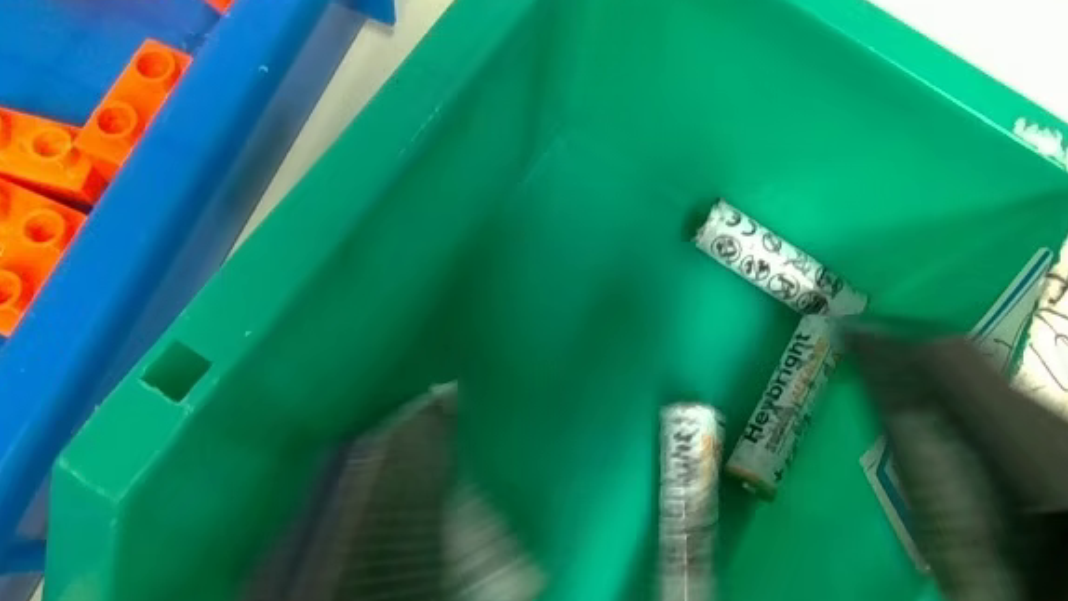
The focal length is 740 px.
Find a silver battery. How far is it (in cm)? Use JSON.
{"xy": [748, 248], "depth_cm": 20.3}
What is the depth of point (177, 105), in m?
0.125
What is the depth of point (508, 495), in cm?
18.7
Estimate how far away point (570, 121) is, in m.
0.210
